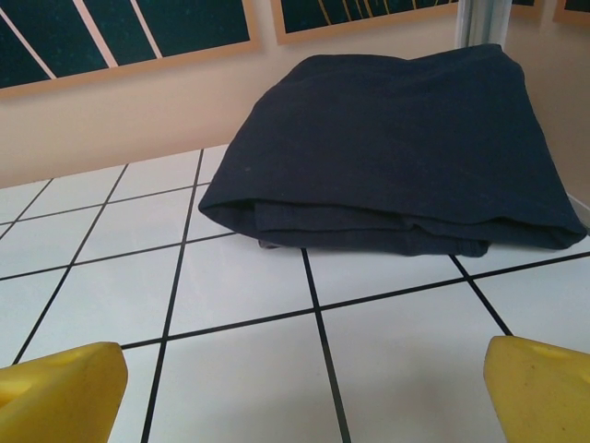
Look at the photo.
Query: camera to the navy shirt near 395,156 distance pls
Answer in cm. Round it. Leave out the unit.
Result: 24
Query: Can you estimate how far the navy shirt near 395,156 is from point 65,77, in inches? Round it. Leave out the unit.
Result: 16
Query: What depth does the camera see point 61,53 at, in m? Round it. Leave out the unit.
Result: 0.41
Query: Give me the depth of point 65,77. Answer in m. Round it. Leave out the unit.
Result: 0.42
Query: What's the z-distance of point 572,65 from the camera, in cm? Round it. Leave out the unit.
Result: 32
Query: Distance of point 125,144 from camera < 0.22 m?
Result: No
